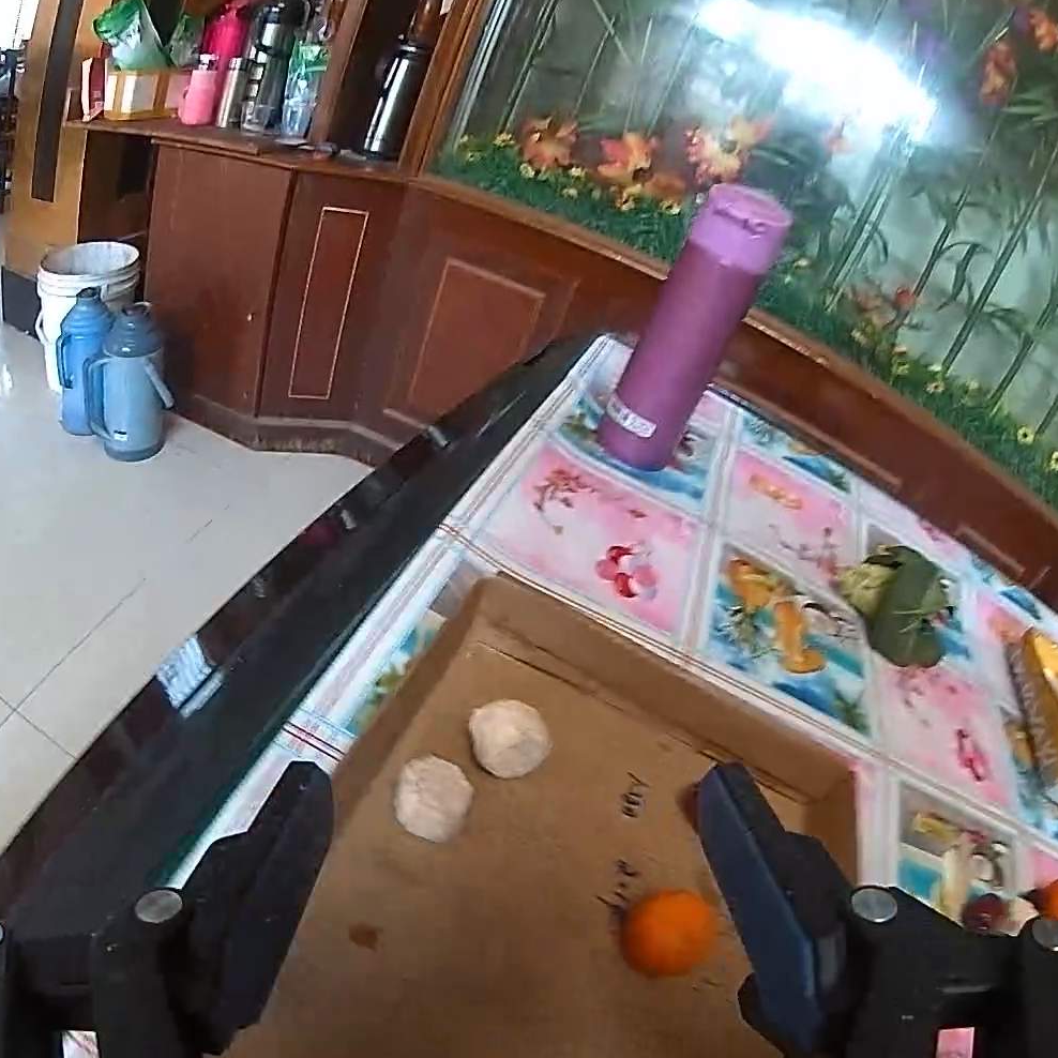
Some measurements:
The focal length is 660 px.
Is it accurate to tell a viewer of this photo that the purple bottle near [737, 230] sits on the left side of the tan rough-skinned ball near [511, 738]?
No
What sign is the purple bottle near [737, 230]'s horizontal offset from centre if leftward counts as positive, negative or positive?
Negative
